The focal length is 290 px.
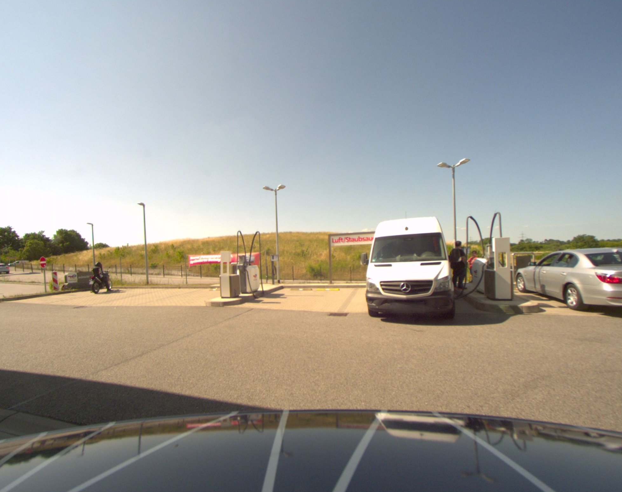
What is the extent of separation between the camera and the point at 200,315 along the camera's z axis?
8.33m

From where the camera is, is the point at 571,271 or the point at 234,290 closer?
the point at 571,271

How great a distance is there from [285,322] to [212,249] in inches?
1628

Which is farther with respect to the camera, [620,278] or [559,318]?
[559,318]

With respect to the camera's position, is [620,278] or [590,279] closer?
[620,278]

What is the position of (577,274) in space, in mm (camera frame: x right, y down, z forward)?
(6210, 688, 7381)

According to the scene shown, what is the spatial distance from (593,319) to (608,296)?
689 mm

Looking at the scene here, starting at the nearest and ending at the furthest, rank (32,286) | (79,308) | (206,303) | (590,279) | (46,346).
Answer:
(46,346), (590,279), (206,303), (79,308), (32,286)

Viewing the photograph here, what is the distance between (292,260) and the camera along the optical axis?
3806cm

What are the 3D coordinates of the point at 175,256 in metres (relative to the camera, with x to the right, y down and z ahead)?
(-21.07, 1.52, 42.80)

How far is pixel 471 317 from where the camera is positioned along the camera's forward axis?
7.45 m

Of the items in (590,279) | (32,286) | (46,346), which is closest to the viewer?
(46,346)

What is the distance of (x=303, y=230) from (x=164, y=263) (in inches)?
1449

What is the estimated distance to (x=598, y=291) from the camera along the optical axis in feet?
22.2

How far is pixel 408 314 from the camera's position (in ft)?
20.5

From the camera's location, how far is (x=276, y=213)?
593 inches

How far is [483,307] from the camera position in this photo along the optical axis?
25.0 ft

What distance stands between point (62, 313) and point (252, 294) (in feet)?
22.8

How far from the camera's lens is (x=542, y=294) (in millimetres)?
9128

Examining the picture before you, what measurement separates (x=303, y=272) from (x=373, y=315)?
89.2ft

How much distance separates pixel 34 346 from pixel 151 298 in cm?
753

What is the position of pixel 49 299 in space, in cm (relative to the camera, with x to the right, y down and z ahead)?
(-1308, 263, 1322)

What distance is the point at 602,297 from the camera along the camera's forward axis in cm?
672
